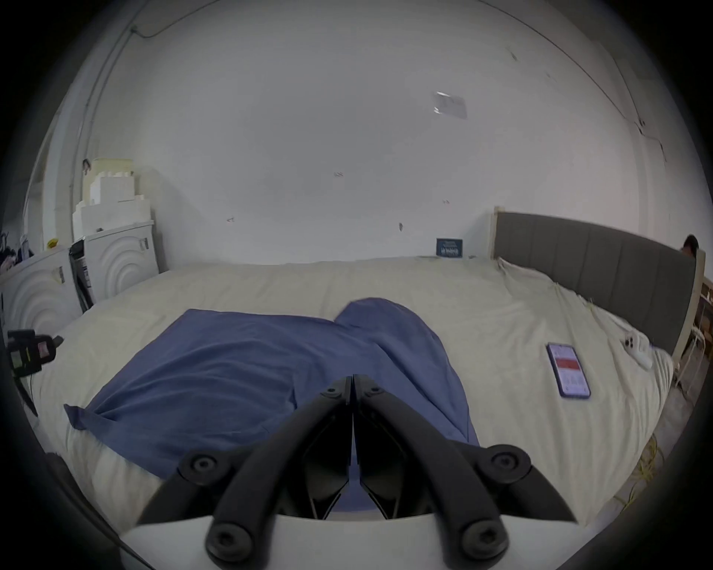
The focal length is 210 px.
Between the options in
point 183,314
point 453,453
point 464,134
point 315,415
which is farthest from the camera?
point 464,134

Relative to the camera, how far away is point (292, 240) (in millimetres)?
1115

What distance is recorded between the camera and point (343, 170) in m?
1.011

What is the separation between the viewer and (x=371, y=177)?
1.032 m

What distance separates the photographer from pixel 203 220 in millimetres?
1039

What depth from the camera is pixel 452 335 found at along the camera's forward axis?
41.3cm

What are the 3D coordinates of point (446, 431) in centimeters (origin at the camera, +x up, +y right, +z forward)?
(-17.7, 10.9, 20.1)

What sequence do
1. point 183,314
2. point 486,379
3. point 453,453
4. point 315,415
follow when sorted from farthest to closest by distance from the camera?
point 183,314, point 486,379, point 315,415, point 453,453

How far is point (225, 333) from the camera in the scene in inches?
15.84

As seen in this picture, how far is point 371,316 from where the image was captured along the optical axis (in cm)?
47.3

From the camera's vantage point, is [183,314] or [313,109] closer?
[183,314]

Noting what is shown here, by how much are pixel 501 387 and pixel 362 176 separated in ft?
3.559

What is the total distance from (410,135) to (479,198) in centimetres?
55.6

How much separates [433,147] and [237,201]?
1.154m

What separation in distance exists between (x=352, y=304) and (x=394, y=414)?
427mm

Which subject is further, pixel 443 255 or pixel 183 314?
pixel 443 255

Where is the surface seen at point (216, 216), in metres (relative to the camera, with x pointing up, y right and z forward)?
(0.415, -0.835, 1.039)

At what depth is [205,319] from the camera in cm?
45.3

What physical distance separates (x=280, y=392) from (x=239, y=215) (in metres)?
1.109

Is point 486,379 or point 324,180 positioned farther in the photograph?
point 324,180

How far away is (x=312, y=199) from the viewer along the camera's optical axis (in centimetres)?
105.3

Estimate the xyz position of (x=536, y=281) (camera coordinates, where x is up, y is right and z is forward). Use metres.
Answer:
(0.017, 0.734, 0.662)

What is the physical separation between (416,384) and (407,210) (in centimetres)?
100.2
